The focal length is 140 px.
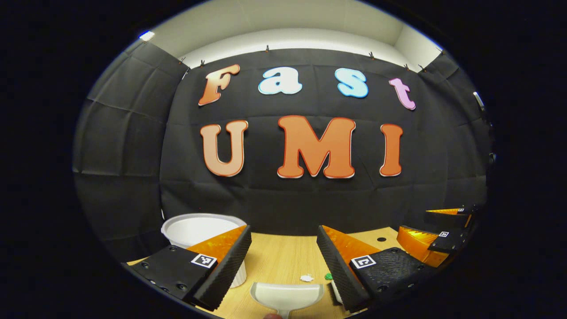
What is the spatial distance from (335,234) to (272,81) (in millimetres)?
674

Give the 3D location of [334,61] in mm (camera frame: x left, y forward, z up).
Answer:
(-266, 519, 591)

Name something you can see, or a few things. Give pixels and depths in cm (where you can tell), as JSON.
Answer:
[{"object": "green scrap", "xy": [328, 276]}, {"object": "white broom", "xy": [335, 293]}, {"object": "wooden desktop", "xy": [279, 254], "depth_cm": 41.6}, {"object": "white dustpan", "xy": [285, 297]}, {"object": "white scrap", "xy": [306, 278]}, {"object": "white ribbed garbage bin", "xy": [199, 228]}]

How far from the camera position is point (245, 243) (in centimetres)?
11.0

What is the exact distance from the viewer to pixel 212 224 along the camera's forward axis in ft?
1.271

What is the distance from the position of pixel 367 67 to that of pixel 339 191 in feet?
2.472

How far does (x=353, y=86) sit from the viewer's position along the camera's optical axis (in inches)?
20.09

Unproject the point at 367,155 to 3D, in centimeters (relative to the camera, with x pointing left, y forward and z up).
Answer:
(-34.8, 50.8, 2.9)

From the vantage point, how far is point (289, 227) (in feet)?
1.825

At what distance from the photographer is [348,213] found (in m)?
0.523

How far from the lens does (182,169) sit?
0.607m

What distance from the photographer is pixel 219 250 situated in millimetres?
77

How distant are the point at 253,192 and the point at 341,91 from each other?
0.628m

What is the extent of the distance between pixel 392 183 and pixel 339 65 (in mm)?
696

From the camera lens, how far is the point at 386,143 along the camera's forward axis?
49.1 centimetres
